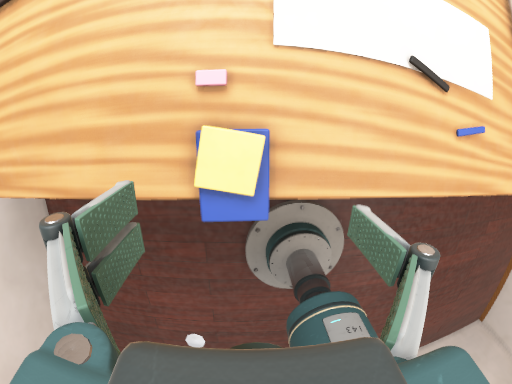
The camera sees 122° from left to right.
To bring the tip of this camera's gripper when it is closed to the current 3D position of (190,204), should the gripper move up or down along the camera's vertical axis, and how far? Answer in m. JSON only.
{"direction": "down", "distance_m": 0.043}

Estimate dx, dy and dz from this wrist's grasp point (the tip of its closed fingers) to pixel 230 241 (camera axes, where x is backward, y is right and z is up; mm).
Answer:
(-1108, -131, -249)

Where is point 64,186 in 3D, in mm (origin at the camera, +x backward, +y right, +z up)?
(-394, -405, 12)

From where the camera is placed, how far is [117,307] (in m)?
1.417

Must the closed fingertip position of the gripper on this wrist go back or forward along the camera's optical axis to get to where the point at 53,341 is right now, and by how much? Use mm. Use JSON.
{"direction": "back", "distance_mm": 141}

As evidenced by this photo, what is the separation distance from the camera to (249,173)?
0.378m

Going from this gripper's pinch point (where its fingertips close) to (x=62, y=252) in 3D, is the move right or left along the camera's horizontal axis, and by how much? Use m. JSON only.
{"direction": "left", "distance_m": 0.066}

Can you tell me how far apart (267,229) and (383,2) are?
1.083 metres

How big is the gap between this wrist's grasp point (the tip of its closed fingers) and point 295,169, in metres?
0.260

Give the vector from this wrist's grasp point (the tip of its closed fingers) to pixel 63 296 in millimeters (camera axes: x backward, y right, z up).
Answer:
(119, -55, -13)

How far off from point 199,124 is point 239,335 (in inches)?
64.76

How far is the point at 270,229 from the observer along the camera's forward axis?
1223 millimetres

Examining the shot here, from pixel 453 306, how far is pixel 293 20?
291.8 cm

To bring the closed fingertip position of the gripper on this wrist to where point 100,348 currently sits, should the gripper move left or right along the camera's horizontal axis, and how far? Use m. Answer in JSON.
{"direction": "left", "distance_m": 0.026}

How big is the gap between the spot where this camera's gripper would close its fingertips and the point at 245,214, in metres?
0.243

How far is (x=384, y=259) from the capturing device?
0.127 m

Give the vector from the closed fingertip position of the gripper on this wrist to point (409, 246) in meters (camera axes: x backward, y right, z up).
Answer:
(0.057, 0.098, -0.010)

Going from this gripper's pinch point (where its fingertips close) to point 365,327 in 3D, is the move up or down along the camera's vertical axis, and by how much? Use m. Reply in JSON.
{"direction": "down", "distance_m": 0.384}

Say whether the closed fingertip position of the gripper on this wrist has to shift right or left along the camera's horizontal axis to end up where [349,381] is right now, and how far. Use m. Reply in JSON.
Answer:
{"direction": "right", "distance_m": 0.017}

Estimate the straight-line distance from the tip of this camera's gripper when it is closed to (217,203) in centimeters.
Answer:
23.9
